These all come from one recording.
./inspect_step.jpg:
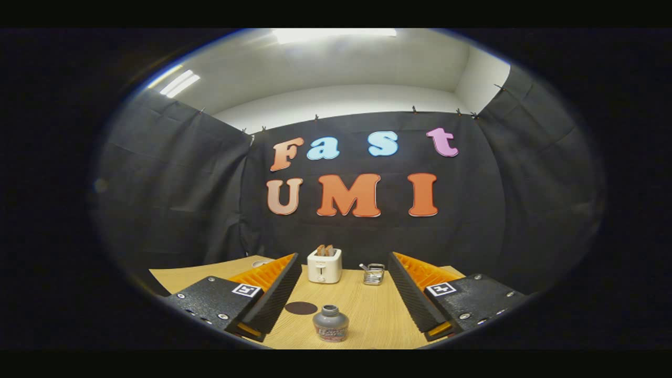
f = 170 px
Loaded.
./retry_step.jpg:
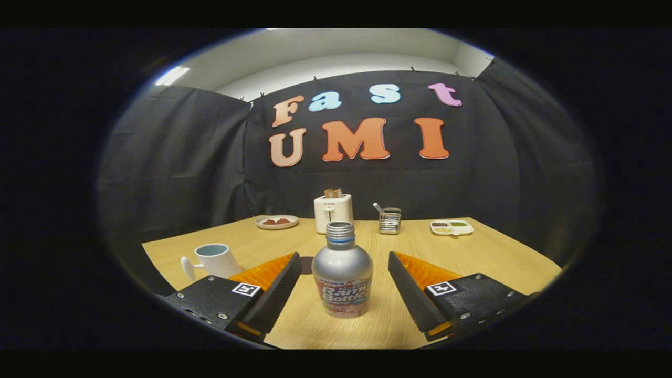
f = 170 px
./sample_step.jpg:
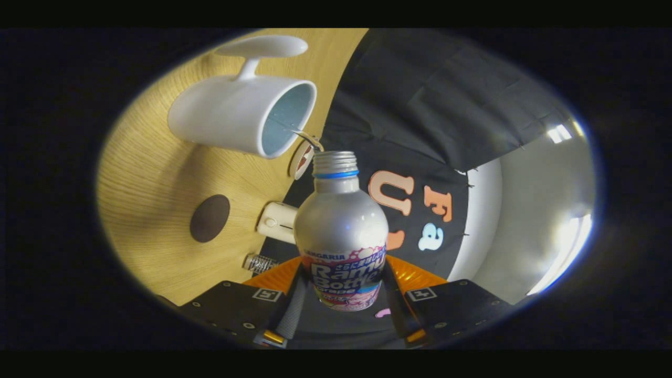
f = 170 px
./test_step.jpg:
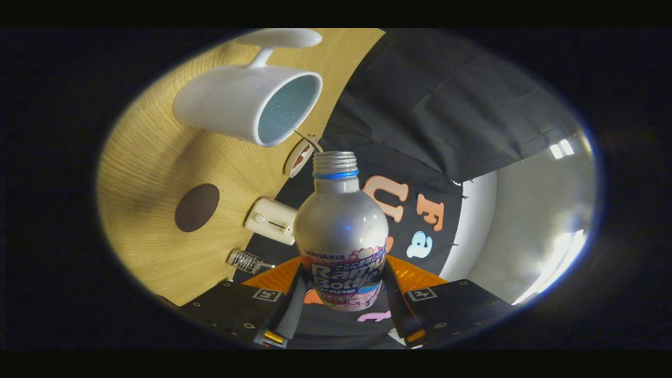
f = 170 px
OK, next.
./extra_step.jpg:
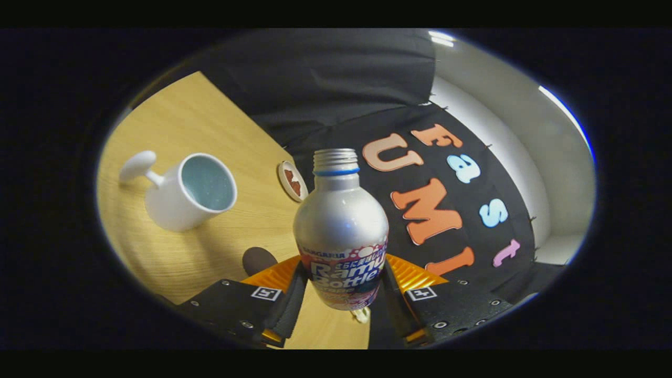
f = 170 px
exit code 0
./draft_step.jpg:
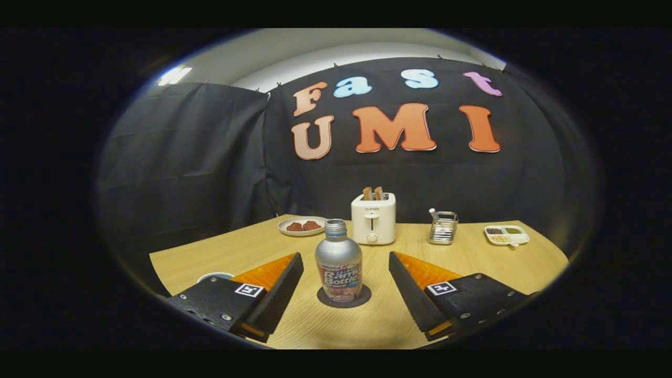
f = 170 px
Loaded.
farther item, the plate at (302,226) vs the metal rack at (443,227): The plate
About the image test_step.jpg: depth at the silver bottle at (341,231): 9.2 centimetres
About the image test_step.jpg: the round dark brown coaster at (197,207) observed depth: 18.7 centimetres
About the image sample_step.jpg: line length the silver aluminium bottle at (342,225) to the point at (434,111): 92.2 centimetres
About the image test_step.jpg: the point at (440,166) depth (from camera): 102.8 centimetres
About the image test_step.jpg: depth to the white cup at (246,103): 6.7 centimetres
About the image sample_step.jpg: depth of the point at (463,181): 116.0 centimetres
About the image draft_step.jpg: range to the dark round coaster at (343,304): 24.3 centimetres
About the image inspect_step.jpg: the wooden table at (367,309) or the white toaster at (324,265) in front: The wooden table
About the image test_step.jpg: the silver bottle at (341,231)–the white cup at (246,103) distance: 9.5 centimetres
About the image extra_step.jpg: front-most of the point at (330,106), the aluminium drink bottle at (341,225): The aluminium drink bottle at (341,225)
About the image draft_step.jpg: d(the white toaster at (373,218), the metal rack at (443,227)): 21.0 centimetres
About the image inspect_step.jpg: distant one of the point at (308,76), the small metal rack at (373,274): The point at (308,76)
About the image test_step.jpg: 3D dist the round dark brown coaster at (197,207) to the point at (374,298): 26.3 centimetres
